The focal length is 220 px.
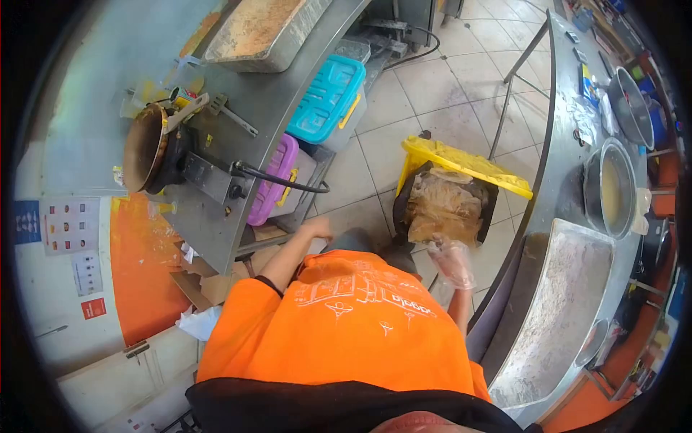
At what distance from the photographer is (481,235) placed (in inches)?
28.78

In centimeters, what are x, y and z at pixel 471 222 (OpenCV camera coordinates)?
(43.7, 1.9, 74.8)

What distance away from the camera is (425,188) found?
836 mm

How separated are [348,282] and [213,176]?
50.6 centimetres

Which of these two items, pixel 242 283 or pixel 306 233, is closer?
pixel 242 283

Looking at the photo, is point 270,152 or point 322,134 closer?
point 270,152

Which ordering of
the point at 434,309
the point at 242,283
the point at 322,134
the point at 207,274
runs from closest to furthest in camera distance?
the point at 434,309 < the point at 242,283 < the point at 322,134 < the point at 207,274

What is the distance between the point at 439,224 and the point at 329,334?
2.141ft

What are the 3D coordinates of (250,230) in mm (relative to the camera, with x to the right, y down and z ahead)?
(-520, 66, 1026)

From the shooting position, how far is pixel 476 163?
1.960 ft

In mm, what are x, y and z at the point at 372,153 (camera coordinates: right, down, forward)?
(114, -387, 1302)

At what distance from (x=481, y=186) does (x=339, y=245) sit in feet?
1.925

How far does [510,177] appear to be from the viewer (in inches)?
17.59

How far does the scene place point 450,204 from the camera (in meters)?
0.784

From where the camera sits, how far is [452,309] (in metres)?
0.397

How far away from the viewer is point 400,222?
0.816 metres

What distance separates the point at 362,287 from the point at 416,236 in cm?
54.8

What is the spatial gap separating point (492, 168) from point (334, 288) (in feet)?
1.906

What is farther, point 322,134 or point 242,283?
point 322,134

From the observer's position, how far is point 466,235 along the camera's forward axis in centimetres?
73.3

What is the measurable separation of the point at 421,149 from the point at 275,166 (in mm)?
609

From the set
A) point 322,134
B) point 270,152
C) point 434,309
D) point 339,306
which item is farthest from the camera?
point 322,134

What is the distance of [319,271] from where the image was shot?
38.2cm
